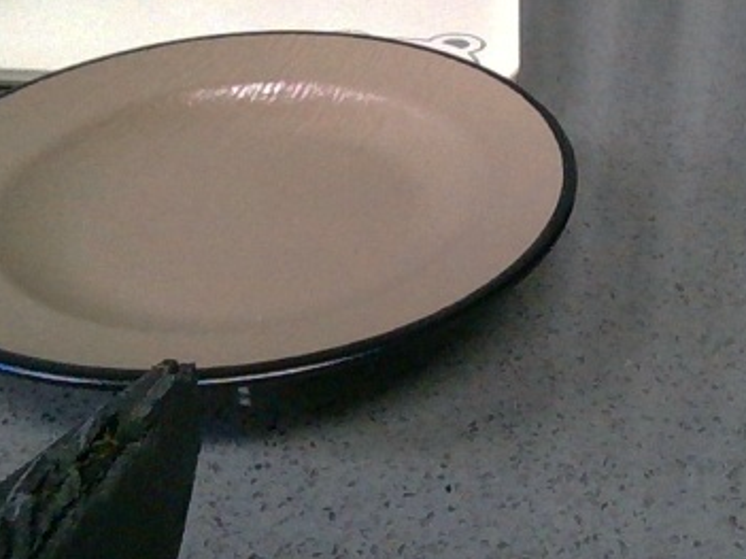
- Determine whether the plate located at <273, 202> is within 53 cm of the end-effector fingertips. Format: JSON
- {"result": true}
